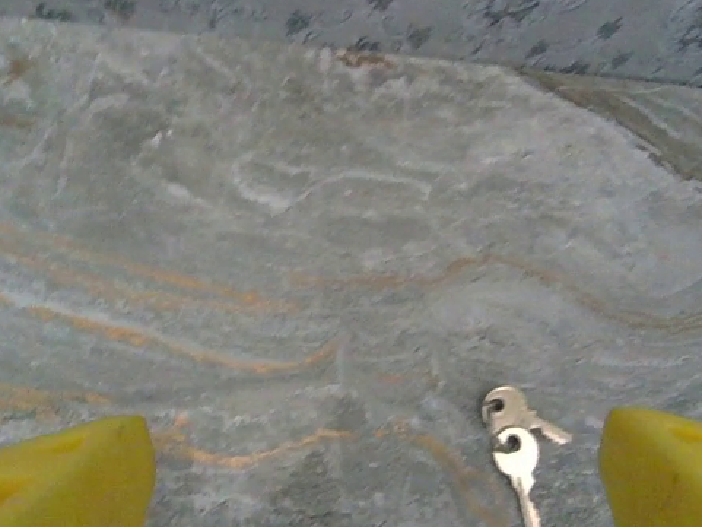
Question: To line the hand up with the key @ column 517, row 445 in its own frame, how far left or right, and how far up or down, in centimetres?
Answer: 4.4 centimetres to the right, 6.4 centimetres down.

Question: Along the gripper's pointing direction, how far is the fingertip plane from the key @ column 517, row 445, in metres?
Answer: 0.059 metres.

